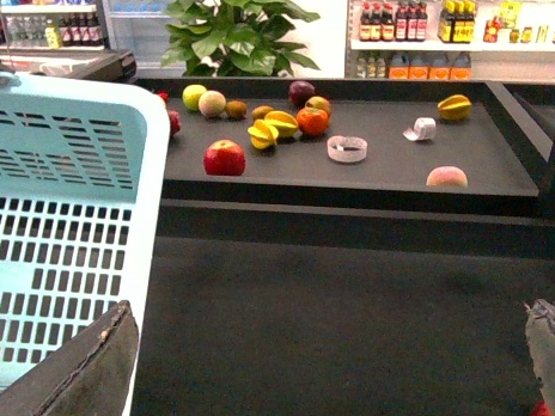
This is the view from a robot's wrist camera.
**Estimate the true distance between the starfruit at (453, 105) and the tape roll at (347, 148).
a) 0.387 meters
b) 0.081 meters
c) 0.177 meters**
a

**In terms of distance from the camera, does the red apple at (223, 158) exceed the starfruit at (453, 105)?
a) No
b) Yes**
a

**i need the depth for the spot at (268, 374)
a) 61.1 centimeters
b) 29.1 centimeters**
a

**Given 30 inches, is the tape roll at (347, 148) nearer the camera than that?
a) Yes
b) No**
b

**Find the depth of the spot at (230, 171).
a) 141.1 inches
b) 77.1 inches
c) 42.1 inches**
c

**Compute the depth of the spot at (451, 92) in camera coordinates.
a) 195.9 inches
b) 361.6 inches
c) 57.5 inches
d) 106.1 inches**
c

